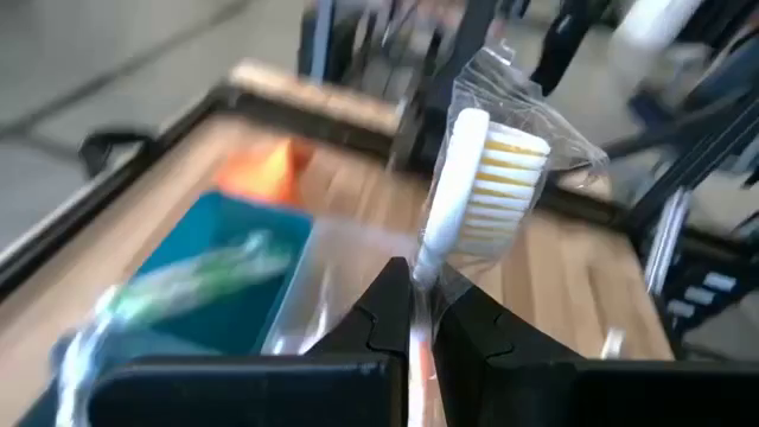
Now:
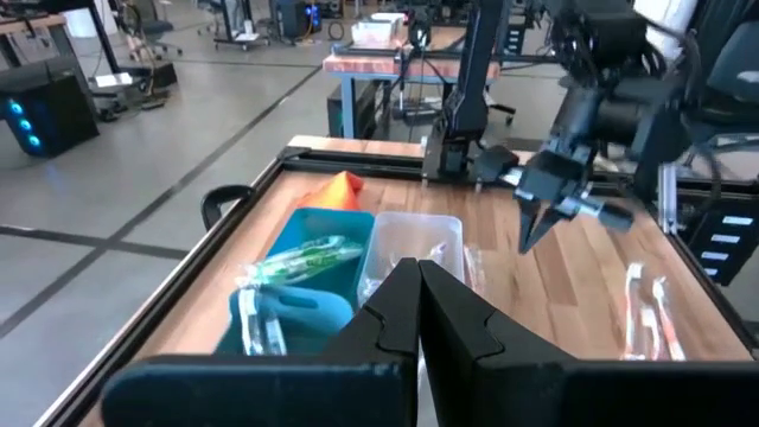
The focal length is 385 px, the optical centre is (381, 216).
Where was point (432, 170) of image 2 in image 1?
[403, 151]
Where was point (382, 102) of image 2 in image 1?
[364, 33]
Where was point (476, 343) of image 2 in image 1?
on the gripper
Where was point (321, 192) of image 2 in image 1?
[253, 164]
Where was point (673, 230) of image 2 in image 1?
[658, 287]
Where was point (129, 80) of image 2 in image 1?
out of view
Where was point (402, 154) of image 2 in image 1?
[371, 121]
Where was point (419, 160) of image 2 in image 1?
[389, 135]
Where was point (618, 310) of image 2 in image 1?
hidden
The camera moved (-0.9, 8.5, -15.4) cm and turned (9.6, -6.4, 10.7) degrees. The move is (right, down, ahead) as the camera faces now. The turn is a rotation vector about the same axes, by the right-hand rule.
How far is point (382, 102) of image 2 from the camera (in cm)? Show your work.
In image 1: (364, 33)
Lens distortion: small
Without the rotation = (364, 33) rotated by (-9.6, 6.4, -10.7) degrees = (381, 109)
Parallax in y = 109 - 102 = 7 px, too small to triangulate
Depth by eye: about 279.0 cm
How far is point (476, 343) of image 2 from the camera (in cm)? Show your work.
In image 1: it moves with the camera, so can't triangulate
Depth by eye: about 6.2 cm
